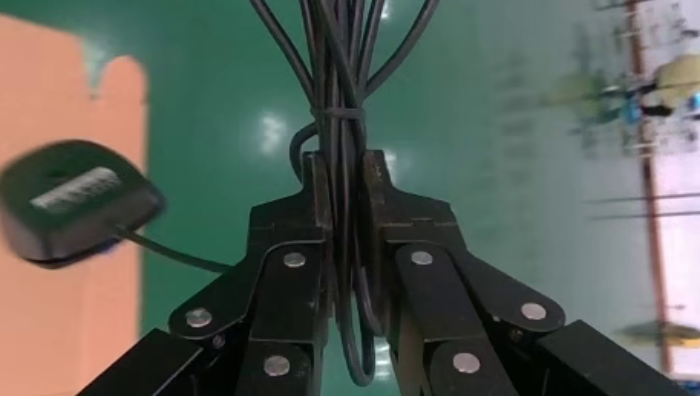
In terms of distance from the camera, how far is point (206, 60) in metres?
0.725

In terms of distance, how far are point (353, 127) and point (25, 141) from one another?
0.409 meters

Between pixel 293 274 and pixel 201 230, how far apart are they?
0.610 m

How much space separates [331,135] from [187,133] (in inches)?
22.83

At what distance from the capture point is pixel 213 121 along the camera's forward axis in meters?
0.731

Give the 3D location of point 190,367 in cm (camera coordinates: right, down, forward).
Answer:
(-2.2, 2.4, 9.2)

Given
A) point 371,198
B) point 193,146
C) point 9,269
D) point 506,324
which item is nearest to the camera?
point 506,324

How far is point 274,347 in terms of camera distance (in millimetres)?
94

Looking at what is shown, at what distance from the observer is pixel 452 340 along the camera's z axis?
3.75 inches

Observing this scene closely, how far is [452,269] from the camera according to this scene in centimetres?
11.3

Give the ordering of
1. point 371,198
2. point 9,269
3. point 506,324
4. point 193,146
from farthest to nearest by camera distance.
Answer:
point 193,146
point 9,269
point 371,198
point 506,324

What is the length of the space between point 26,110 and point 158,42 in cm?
21.5

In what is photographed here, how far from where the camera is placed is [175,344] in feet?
0.311

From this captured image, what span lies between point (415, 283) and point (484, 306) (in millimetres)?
11

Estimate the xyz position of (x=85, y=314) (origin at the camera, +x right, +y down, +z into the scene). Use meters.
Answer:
(-0.204, 0.090, 0.504)

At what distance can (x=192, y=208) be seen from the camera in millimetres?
694

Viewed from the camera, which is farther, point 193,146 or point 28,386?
point 193,146

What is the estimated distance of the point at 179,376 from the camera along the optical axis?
0.090m

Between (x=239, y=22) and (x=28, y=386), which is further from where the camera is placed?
(x=239, y=22)

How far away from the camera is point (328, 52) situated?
0.456ft

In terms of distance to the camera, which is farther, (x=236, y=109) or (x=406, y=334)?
(x=236, y=109)

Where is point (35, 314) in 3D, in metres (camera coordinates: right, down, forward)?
(-0.225, 0.084, 0.467)

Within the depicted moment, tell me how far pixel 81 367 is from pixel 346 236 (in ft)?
1.393
